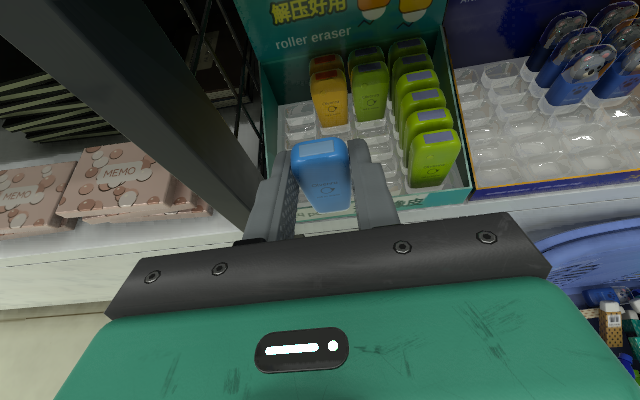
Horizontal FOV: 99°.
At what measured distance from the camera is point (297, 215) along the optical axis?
0.231m

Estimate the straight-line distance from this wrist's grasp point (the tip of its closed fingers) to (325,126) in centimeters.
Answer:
11.5

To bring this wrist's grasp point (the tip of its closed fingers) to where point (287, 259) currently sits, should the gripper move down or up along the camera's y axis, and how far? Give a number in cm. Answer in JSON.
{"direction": "down", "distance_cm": 4.0}

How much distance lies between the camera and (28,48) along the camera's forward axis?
0.265ft

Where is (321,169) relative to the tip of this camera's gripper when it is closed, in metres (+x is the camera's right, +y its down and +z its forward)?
(-0.001, 0.008, -0.022)

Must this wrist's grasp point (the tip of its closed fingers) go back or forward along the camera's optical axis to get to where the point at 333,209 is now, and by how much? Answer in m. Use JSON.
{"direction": "forward", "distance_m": 0.021}

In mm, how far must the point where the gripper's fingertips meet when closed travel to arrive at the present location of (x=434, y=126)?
85

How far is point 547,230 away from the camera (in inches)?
11.70

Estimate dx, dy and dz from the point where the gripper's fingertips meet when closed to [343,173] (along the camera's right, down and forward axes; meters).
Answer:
(0.011, 0.010, -0.017)

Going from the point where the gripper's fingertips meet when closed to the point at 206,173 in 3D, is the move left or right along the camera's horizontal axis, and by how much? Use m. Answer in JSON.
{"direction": "left", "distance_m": 0.061}

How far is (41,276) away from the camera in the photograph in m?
0.356

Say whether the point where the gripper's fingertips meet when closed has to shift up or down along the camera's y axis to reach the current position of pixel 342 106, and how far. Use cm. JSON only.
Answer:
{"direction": "up", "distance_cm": 6.0}

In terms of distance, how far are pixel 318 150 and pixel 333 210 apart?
0.196 ft

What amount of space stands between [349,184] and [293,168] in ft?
0.119

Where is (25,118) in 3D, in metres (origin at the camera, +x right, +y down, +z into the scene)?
(-0.332, -0.092, 0.310)

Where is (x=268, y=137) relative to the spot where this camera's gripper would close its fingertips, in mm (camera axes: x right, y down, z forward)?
(-47, -31, 78)

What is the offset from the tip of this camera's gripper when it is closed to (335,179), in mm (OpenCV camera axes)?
(7, 13, -13)

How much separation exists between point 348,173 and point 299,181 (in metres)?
0.027

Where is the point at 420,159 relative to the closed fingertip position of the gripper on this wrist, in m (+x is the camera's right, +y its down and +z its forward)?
(0.067, -0.004, 0.026)

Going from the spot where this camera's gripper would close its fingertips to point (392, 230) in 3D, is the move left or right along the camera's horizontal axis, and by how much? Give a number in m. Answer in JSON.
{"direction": "right", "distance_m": 0.019}
